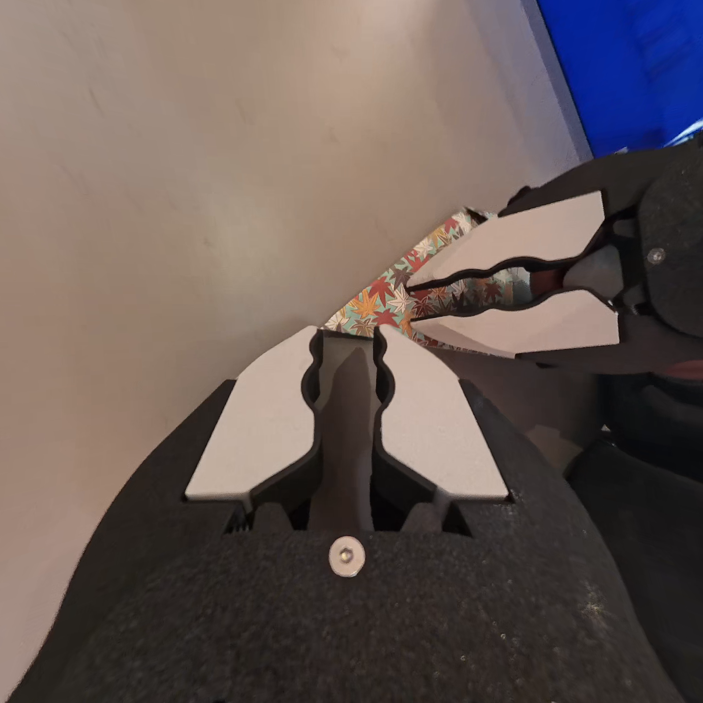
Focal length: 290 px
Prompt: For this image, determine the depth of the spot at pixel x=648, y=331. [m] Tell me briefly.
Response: The camera is separated from the spot at pixel x=648, y=331 by 0.124 metres.

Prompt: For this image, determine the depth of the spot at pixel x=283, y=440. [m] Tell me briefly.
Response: The camera is separated from the spot at pixel x=283, y=440 by 0.074 metres.

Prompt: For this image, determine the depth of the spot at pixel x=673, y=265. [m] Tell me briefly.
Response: The camera is separated from the spot at pixel x=673, y=265 by 0.118 metres.

